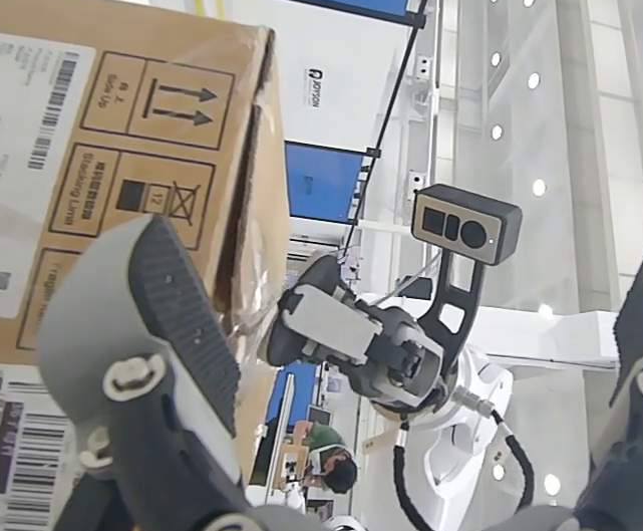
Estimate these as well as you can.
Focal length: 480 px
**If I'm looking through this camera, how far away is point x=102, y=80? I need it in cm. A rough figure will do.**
17 cm

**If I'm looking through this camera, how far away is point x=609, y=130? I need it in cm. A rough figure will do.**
599 cm

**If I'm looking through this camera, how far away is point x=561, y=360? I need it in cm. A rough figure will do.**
602 cm

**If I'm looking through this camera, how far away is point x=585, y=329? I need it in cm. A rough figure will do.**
587 cm

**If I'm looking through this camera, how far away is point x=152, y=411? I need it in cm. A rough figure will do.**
8 cm

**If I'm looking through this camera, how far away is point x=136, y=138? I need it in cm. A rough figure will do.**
16 cm

